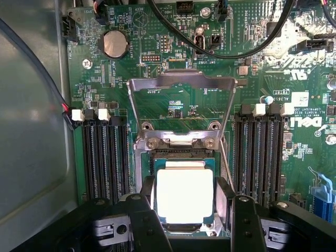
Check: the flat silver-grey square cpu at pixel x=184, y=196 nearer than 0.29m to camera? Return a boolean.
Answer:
true
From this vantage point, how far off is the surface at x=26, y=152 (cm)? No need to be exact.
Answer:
13cm
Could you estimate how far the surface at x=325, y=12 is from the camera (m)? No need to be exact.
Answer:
0.14m
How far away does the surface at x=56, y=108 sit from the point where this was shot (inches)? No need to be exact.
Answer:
6in
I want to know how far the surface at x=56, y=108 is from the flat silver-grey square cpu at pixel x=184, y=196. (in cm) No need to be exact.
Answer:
12cm
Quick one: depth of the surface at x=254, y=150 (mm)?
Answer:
166mm
